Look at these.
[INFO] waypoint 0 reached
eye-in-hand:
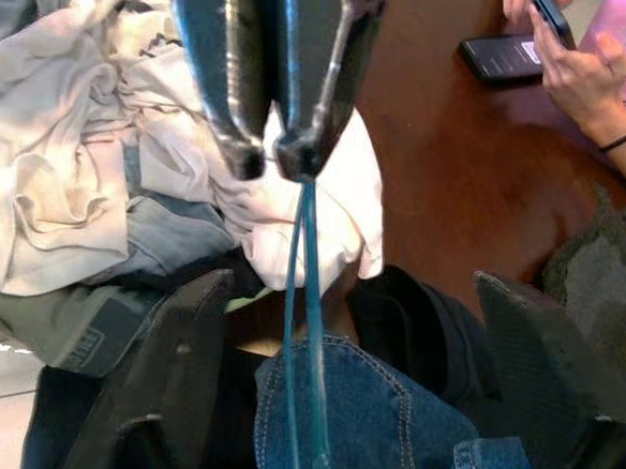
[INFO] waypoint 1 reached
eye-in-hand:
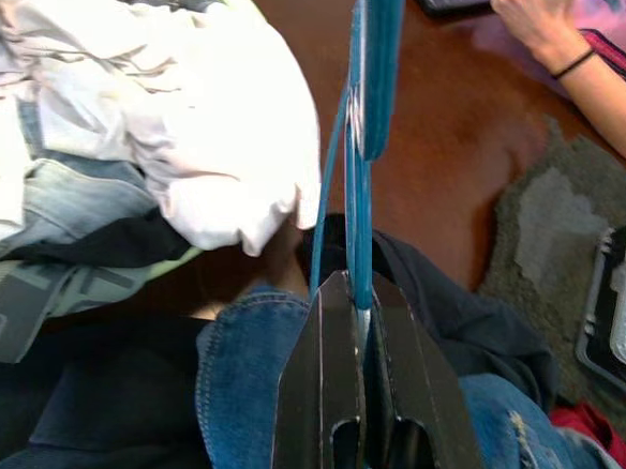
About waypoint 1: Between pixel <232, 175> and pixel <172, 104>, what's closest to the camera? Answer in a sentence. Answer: The nearer to the camera, of pixel <232, 175> and pixel <172, 104>, is pixel <232, 175>.
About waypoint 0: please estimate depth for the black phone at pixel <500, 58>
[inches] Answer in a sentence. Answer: The black phone at pixel <500, 58> appears at a camera distance of 22.7 in.
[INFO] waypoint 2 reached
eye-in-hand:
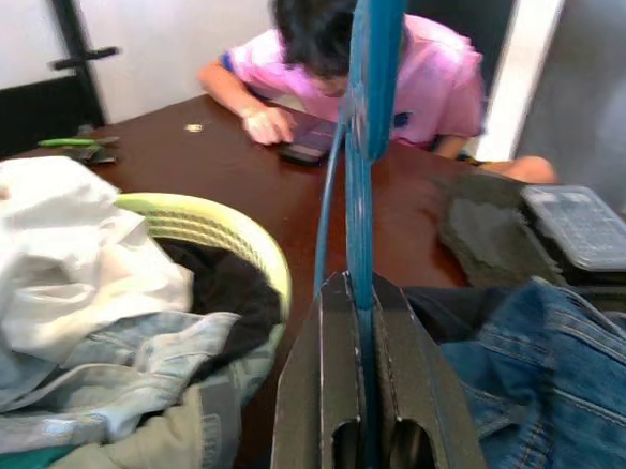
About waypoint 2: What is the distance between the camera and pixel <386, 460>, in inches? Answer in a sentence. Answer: Along the camera's viewing axis, pixel <386, 460> is 2.8 in out.
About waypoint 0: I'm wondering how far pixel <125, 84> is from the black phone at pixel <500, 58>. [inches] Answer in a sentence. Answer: The 3D distance between the black phone at pixel <500, 58> and pixel <125, 84> comes to 18.9 in.
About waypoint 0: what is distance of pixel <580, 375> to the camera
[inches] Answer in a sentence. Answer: The estimated depth of pixel <580, 375> from the camera is 2.8 in.
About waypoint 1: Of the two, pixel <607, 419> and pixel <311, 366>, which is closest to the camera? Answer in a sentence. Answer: Measured from the camera, the closer of pixel <607, 419> and pixel <311, 366> is pixel <311, 366>.
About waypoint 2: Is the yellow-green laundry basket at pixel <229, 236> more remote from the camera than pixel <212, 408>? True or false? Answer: true
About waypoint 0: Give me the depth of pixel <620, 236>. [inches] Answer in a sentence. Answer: Measured from the camera, pixel <620, 236> is 18.0 in away.
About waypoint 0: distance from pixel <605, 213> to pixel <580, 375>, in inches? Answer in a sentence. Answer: The Euclidean distance from pixel <605, 213> to pixel <580, 375> measures 19.5 in.
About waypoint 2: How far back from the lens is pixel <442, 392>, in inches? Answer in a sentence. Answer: From the lens, pixel <442, 392> is about 2.8 in away.
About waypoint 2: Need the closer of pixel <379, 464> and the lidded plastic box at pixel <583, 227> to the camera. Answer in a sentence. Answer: Checking pixel <379, 464> against the lidded plastic box at pixel <583, 227>, the one with less depth is pixel <379, 464>.
